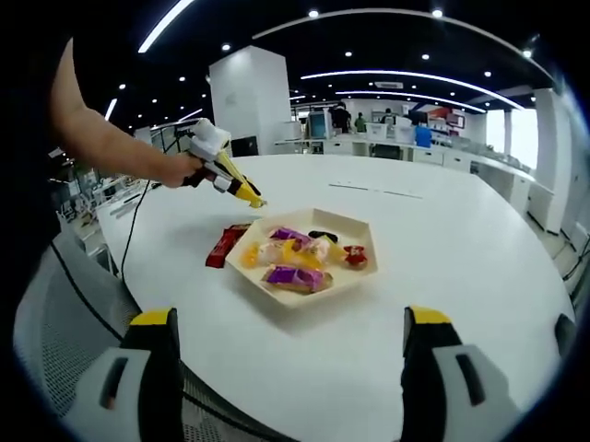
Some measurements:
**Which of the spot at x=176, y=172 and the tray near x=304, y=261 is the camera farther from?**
the spot at x=176, y=172

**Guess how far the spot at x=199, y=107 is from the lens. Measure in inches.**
184.0 in

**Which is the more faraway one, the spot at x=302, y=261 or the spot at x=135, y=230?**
the spot at x=135, y=230

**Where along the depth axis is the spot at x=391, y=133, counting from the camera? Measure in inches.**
82.1 in

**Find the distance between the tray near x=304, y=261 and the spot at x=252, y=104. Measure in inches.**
120.2 in

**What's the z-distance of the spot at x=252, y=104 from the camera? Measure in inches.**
100.2 in

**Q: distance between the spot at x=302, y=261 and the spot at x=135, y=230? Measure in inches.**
20.8 in

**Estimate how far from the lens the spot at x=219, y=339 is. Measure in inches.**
6.9 in

